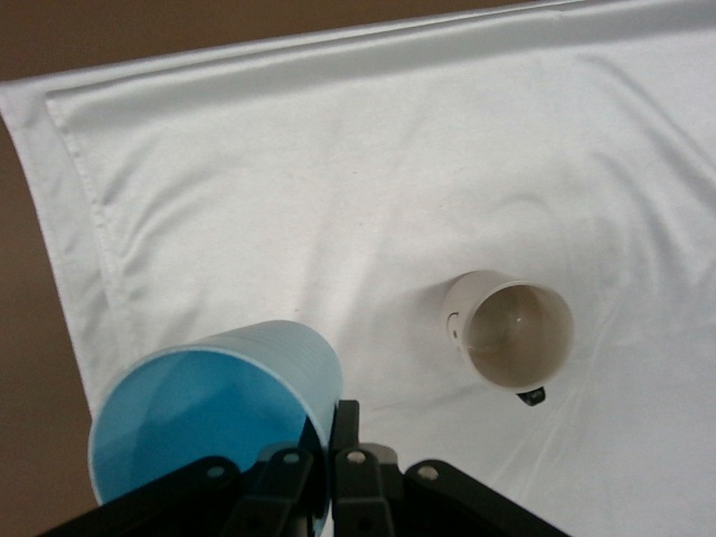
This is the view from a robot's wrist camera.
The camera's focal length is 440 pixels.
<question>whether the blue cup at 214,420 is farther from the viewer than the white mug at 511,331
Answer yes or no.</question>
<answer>no</answer>
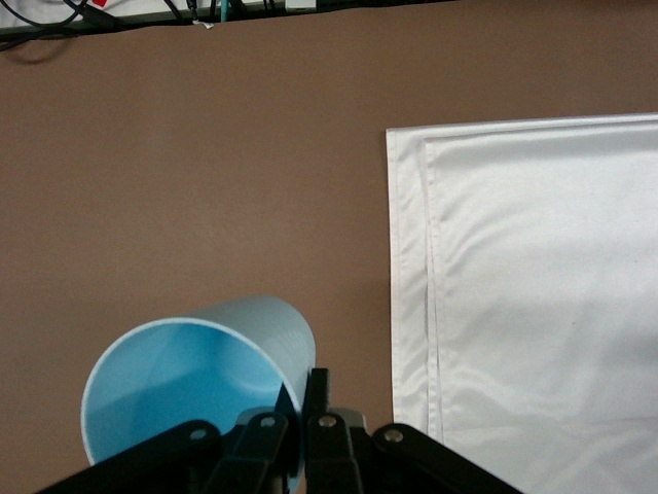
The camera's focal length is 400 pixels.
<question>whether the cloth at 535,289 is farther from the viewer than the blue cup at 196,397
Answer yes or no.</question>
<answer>yes</answer>
